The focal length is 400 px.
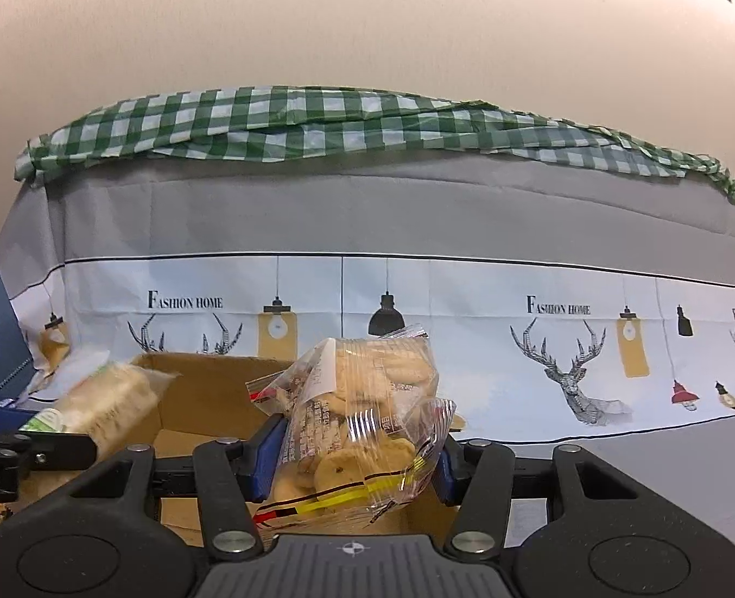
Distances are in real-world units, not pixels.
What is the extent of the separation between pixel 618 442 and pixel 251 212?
0.64 meters

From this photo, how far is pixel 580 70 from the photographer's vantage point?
2.347 feet

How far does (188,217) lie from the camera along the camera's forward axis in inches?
23.26

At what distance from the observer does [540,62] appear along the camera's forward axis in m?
0.71

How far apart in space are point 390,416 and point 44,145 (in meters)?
0.76

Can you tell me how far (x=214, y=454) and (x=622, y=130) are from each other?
1015mm

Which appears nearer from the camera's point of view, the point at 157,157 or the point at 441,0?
the point at 157,157

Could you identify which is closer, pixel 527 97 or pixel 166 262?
pixel 166 262

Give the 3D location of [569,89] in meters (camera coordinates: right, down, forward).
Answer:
(0.442, -0.466, 0.725)

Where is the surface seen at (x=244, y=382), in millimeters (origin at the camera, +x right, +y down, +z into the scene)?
(-122, 82, 384)

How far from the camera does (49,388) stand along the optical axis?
45.5cm

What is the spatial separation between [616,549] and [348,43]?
836mm

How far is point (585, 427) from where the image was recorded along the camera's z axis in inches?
19.85

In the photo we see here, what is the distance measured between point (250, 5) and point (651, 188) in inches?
35.20

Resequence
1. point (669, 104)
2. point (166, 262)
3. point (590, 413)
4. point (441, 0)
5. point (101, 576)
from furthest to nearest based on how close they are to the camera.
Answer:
point (669, 104)
point (441, 0)
point (166, 262)
point (590, 413)
point (101, 576)

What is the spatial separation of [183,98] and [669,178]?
0.97m

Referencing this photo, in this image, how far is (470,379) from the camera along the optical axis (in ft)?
1.92

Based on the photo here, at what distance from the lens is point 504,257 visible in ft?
2.10

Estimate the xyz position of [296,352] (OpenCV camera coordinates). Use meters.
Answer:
(-0.106, 0.080, 0.598)

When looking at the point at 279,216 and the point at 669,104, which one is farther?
the point at 669,104

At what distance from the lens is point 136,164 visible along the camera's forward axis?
0.57 m

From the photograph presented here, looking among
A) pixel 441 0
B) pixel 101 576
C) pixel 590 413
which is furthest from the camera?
pixel 441 0

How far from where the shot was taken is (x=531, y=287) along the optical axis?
63.7cm
